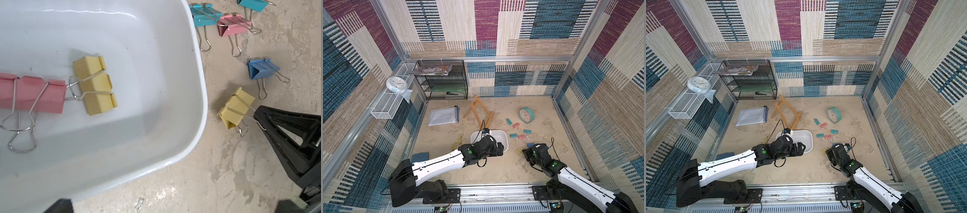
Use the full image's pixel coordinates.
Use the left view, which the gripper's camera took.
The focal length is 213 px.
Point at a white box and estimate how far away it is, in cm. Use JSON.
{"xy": [13, 3], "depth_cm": 17.9}
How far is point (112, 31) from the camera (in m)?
0.23
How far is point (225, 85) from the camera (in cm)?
30.1
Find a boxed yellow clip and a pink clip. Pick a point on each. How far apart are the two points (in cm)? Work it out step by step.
Boxed yellow clip: at (94, 88), depth ~ 19.2 cm
Pink clip: at (27, 98), depth ~ 17.1 cm
Offset across the image ~ 4.6 cm
Depth offset = 19.2 - 17.1 = 2.1 cm
Total distance = sqrt(offset across the image**2 + depth offset**2) = sqrt(4.6**2 + 2.1**2) = 5.1 cm
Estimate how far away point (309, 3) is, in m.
0.45
